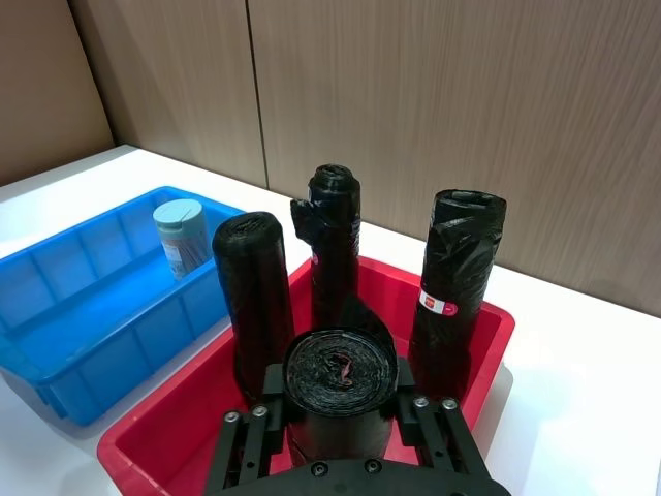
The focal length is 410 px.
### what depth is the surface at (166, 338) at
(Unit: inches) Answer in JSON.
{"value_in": 14}

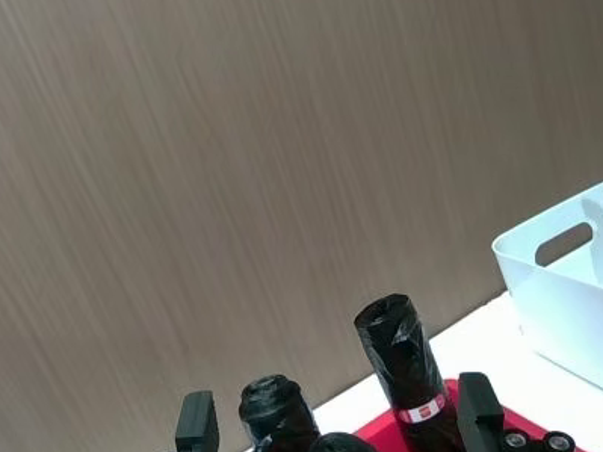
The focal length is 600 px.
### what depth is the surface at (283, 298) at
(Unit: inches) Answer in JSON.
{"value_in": 23}

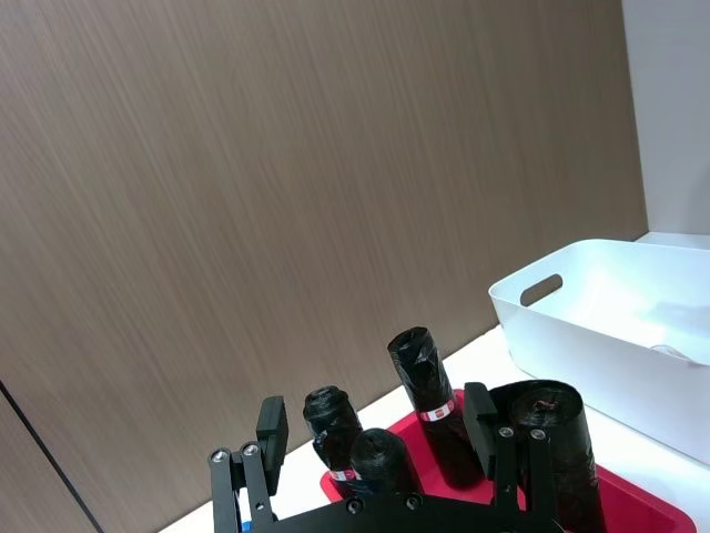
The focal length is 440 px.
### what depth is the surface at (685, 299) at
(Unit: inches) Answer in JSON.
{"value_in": 21}

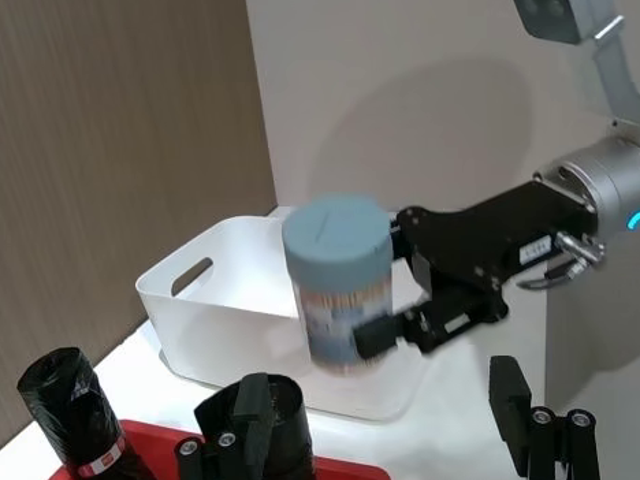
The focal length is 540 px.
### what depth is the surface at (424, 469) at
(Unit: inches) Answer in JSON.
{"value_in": 18}

